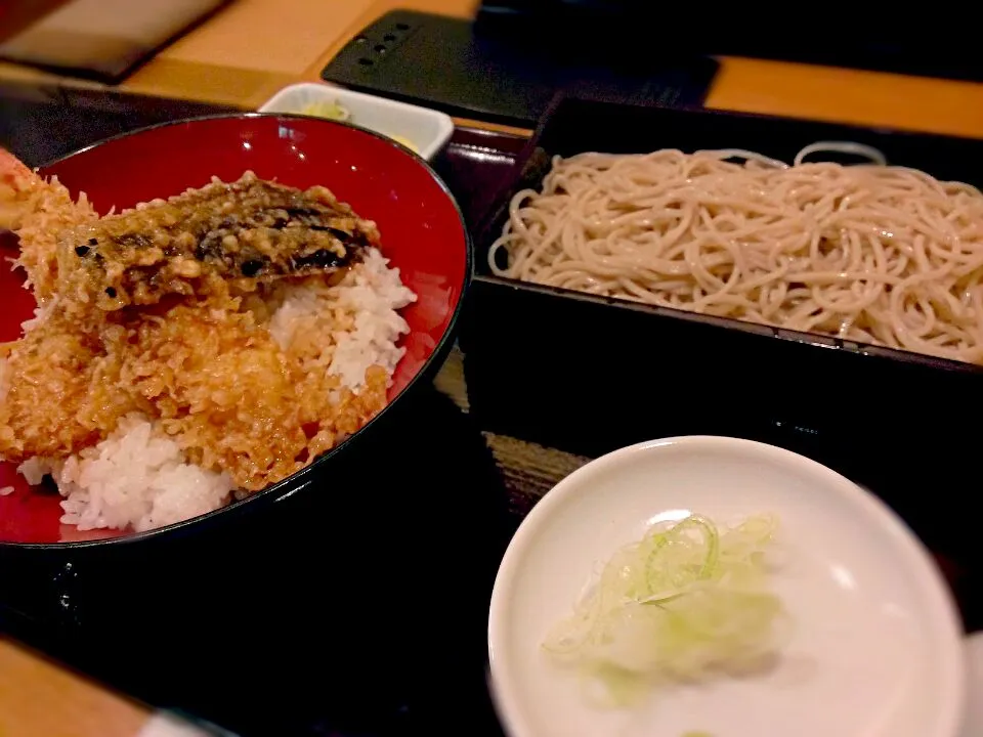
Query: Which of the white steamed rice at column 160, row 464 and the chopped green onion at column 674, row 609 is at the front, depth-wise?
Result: the chopped green onion
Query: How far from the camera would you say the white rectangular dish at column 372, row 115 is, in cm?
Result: 47.6cm
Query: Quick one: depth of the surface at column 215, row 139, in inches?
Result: 15.4in
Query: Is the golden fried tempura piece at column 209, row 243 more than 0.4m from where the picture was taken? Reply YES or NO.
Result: NO
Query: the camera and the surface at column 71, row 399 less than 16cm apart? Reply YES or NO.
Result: NO
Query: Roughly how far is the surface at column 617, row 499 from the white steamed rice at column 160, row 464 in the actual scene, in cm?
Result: 13.0cm
